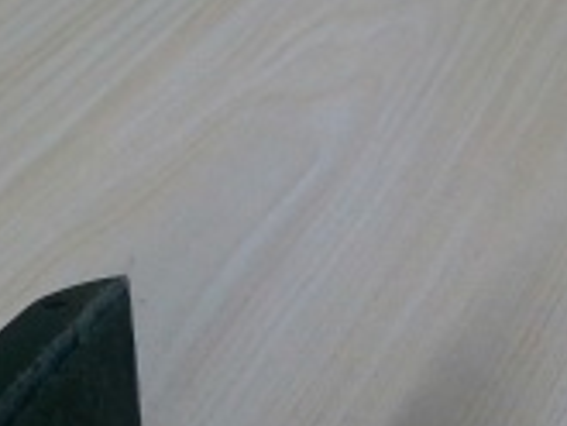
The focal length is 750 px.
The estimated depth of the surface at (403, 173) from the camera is 19.9 centimeters.
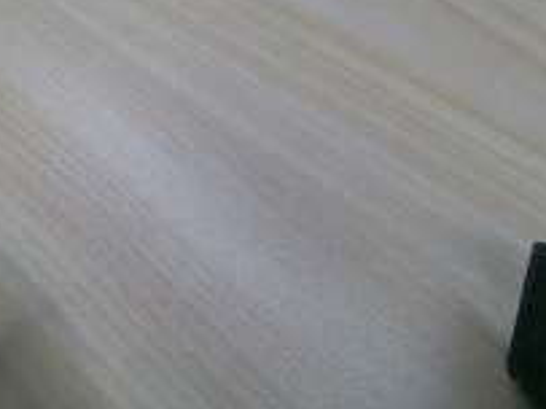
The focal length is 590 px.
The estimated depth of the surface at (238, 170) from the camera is 11.6 centimeters.
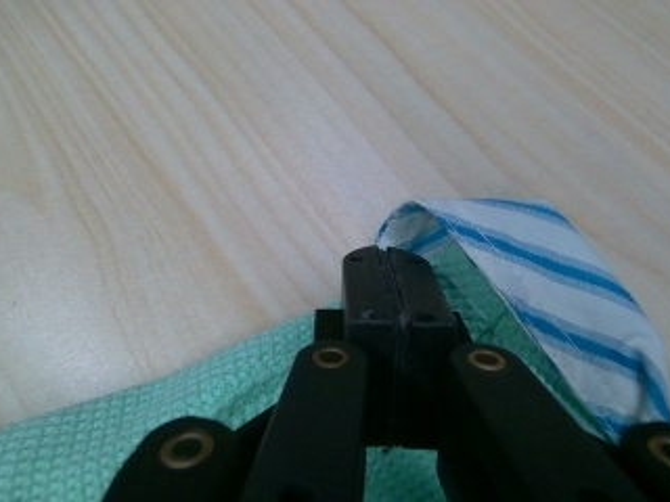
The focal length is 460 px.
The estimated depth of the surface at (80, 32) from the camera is 14.8 centimeters.
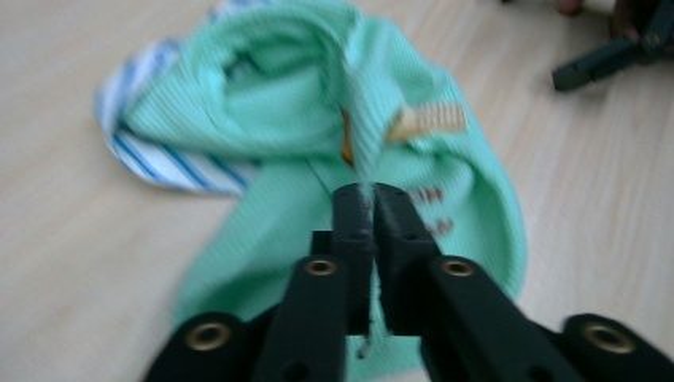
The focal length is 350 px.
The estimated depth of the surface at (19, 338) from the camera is 12.4 centimeters.
